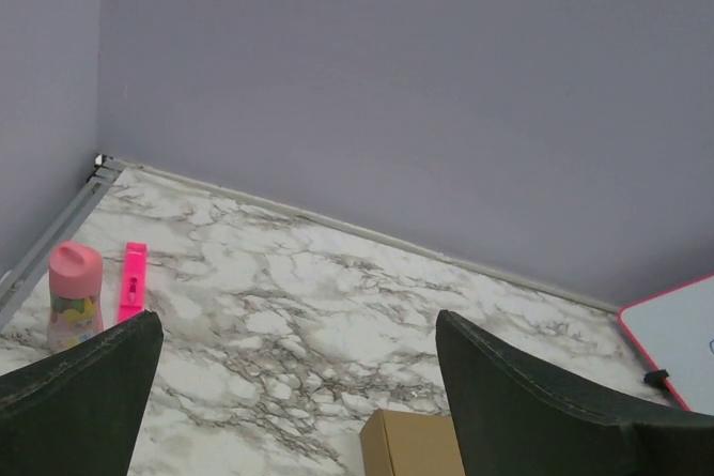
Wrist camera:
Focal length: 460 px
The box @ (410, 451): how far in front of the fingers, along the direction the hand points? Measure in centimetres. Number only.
6.3
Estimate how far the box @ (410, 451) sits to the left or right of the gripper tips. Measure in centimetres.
9.5 to the right
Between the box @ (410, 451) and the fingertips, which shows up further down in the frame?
the box @ (410, 451)
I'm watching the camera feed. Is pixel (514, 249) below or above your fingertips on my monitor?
above
